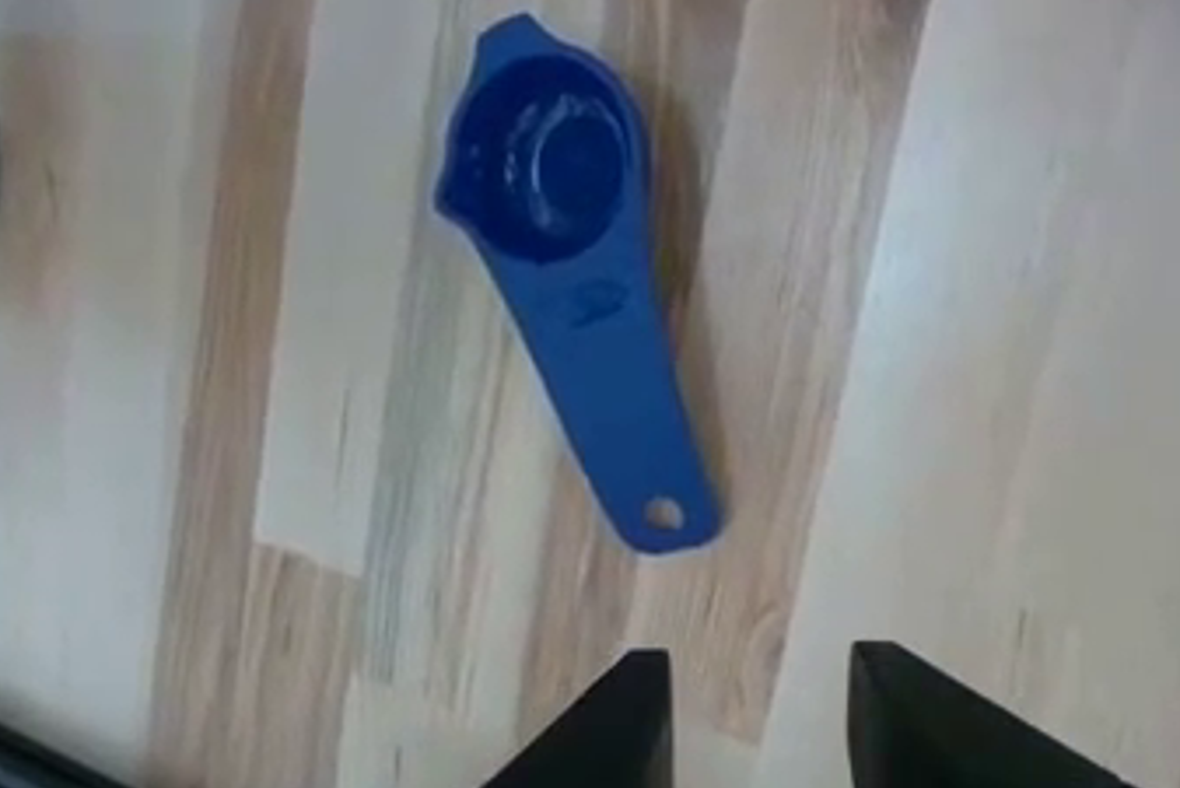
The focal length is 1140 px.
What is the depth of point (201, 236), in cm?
34.9
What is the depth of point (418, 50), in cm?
30.8
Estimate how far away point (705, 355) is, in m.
0.285
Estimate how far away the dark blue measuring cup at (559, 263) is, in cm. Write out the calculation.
Real size ~ 12.5 cm
Edge pixels: (511, 18), (610, 523)
Size in the image = sqrt((610 - 511)**2 + (523 - 18)**2) = 515 px
Distance = focal length * real size / size in the image = 1140 * 12.5 / 515 = 27.7 cm
